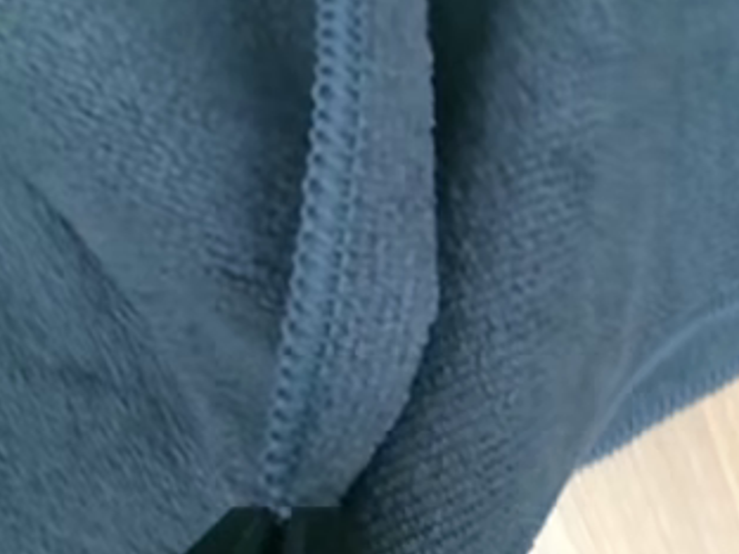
Looking through the camera, the point at (389, 406) is about 15 cm away.
Taking depth into account, the point at (602, 5) and the point at (389, 406) are 9 cm apart.
The real-world distance between the point at (550, 256) and the point at (482, 62) is approximately 4 cm.
From the lens, the point at (482, 62) is about 17 cm away.
The nearer to the camera, of the point at (692, 27) and the point at (410, 448), is the point at (410, 448).
The point at (410, 448) and the point at (692, 27) are 11 cm apart.
The point at (602, 5) lies at roughly 18 cm from the camera.
The distance from the camera to the point at (550, 256) is 17 cm.
